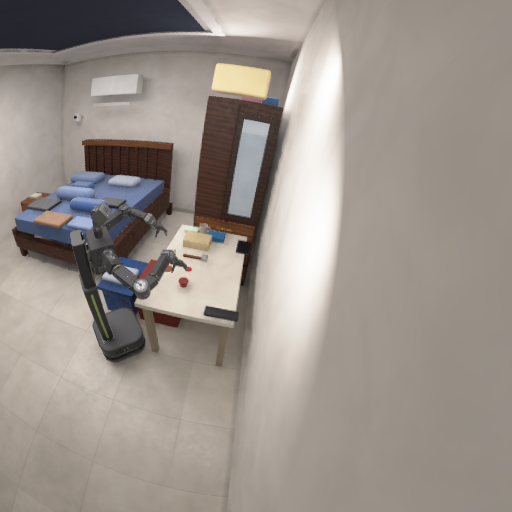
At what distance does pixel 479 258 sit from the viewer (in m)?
0.144

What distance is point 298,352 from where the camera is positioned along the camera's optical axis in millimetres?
598

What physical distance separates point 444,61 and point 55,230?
132.08 inches

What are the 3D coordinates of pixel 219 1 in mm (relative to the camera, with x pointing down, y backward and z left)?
(-1971, -1079, 283)

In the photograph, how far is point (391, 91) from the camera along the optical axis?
302 mm

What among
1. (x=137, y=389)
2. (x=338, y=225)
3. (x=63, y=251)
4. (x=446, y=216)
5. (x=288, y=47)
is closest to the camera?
(x=446, y=216)

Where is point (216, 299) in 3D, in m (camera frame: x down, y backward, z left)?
(0.332, -1.790, 0.302)

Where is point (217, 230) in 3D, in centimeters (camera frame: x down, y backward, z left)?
(-28.2, -261.5, 42.6)

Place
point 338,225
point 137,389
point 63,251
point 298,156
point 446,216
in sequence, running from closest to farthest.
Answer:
point 446,216 → point 338,225 → point 298,156 → point 137,389 → point 63,251

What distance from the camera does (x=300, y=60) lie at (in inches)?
70.20

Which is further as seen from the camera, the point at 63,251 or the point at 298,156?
the point at 63,251

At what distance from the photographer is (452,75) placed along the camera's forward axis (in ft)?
0.511

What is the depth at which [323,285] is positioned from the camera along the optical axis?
53.0 centimetres

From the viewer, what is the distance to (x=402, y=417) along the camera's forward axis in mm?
184

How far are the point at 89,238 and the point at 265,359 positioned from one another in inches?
52.43

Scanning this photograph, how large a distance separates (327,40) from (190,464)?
277.3 cm

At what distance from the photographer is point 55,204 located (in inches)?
97.93

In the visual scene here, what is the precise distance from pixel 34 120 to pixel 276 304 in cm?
521.2

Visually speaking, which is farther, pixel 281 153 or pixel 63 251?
pixel 63 251

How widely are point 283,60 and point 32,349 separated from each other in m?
4.934

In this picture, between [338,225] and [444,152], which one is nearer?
[444,152]

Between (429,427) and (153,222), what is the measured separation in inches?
73.45

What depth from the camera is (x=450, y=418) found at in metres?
0.124
